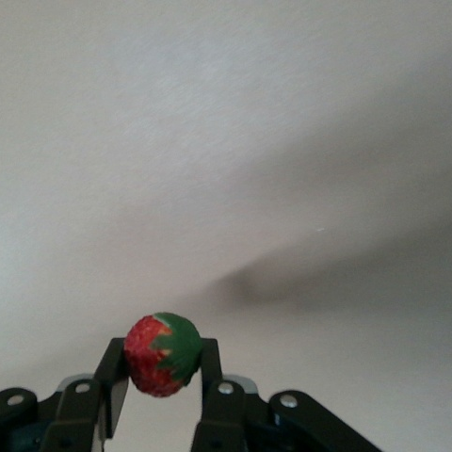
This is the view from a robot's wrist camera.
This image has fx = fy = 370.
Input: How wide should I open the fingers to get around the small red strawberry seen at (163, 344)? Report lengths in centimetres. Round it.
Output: The small red strawberry seen at (163, 344): about 3 centimetres.
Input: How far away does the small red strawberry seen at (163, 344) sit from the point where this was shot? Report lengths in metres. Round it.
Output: 0.13 metres.
